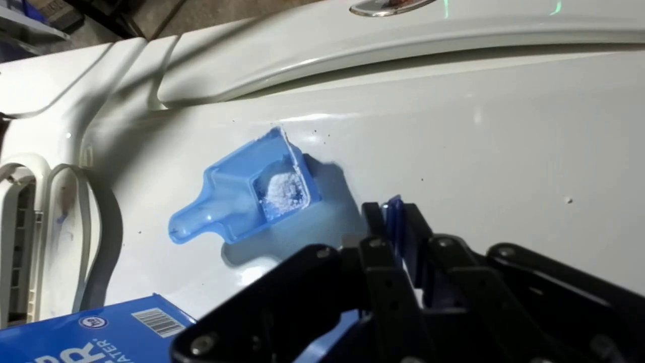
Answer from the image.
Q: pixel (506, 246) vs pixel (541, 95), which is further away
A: pixel (541, 95)
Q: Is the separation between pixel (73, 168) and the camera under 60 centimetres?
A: yep
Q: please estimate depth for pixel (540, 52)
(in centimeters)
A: 27.1 centimetres
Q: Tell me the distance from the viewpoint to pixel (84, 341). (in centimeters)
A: 24.4 centimetres
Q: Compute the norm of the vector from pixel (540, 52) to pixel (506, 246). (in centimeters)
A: 21.3 centimetres
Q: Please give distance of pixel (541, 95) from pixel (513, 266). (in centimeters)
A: 17.7 centimetres
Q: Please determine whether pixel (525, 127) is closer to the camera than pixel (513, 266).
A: nope
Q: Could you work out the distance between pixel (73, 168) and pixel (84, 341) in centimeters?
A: 22.7 centimetres
